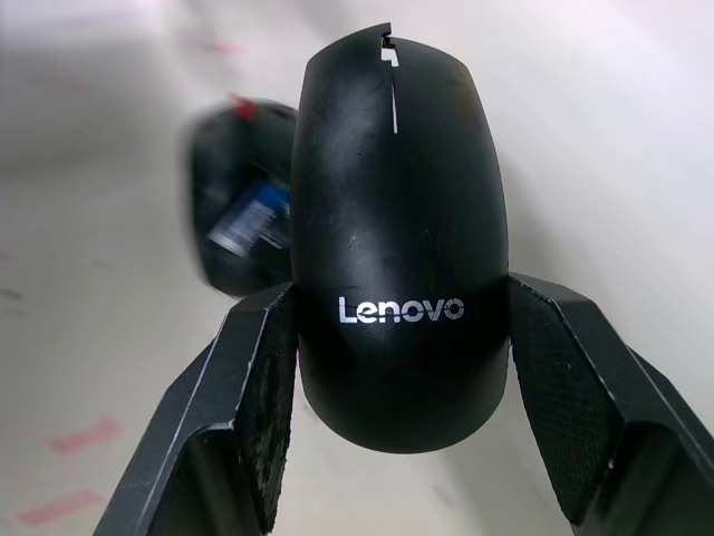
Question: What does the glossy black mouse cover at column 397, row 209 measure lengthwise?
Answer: Around 9.6cm

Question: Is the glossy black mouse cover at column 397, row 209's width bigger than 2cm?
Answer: Yes

